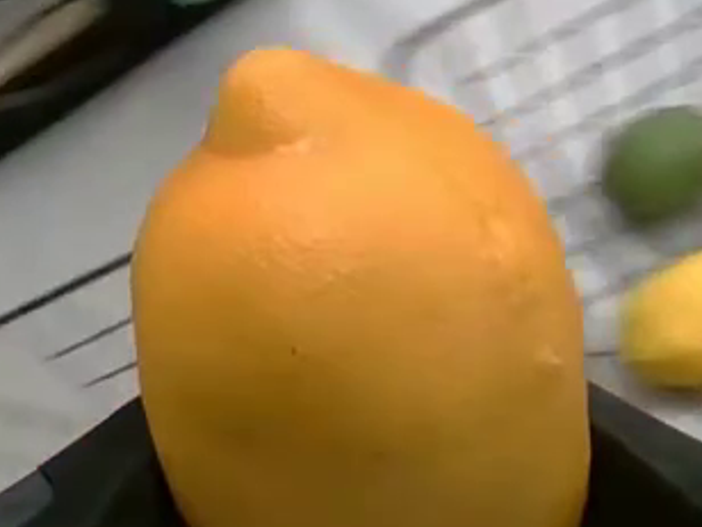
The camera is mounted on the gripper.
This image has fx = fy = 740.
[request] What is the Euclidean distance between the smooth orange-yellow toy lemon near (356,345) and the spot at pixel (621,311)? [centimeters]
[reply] Approximately 31.7 centimeters.
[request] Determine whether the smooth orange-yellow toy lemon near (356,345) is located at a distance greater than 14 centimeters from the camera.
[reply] no
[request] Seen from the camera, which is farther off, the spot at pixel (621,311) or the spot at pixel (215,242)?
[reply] The spot at pixel (621,311) is deeper.
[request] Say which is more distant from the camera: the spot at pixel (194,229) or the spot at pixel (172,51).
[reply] The spot at pixel (172,51) lies farther out.
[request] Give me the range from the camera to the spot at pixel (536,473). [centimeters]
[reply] That's 7.7 centimeters.
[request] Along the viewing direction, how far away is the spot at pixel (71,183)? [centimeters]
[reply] It's roughly 55.0 centimeters from the lens.
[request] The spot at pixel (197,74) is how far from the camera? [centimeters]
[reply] Roughly 56.1 centimeters.
